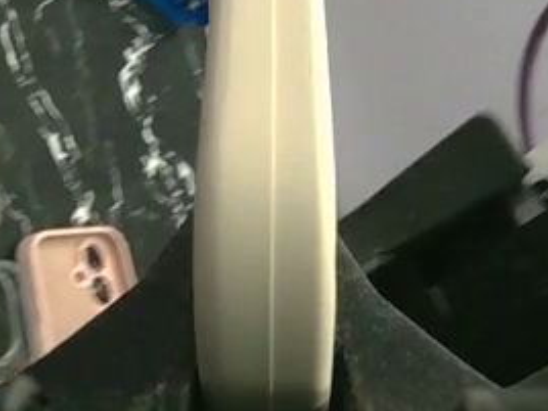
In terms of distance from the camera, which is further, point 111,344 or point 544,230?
point 544,230

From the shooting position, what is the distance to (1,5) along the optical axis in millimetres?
471

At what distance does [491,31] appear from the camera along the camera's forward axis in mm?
743

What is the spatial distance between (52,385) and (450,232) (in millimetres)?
196

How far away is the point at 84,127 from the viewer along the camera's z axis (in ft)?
1.68

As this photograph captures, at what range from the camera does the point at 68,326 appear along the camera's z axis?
45.8cm

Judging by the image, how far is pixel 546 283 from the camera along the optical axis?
260mm

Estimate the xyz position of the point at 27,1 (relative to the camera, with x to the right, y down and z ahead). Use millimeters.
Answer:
(-138, -115, 490)

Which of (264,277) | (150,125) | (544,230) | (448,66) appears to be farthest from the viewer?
(448,66)

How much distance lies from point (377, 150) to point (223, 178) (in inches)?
29.09

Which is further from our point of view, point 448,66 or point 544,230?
point 448,66

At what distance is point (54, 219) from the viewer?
0.47m

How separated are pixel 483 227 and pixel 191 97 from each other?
1.276ft

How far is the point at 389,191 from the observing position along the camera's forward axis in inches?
10.32

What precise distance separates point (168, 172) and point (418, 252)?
0.33m

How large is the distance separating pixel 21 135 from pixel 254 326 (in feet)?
1.34

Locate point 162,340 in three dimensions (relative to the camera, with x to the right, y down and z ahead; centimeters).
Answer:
(-1.1, 1.4, 9.2)

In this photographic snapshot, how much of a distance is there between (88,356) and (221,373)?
0.051ft

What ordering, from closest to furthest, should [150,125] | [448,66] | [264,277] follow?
[264,277] < [150,125] < [448,66]

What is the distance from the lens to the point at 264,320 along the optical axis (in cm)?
7.8

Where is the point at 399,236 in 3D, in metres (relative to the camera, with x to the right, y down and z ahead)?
(0.036, 0.008, 0.256)

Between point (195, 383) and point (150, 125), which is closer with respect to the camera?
point (195, 383)

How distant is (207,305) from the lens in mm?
79
